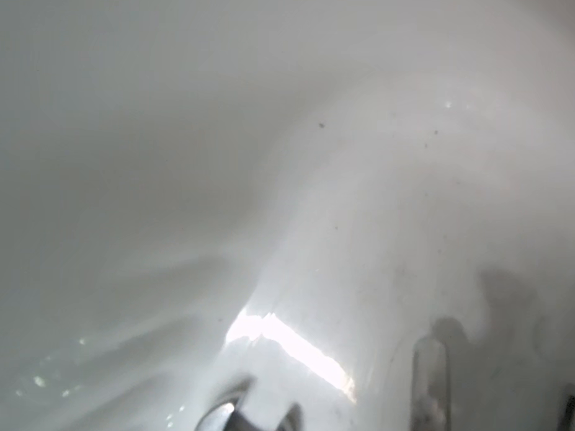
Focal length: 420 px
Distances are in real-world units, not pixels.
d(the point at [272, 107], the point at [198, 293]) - 43 millimetres
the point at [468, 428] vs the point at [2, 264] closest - the point at [468, 428]
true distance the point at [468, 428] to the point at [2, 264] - 113 millimetres
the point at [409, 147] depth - 82 millimetres
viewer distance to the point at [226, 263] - 100 millimetres
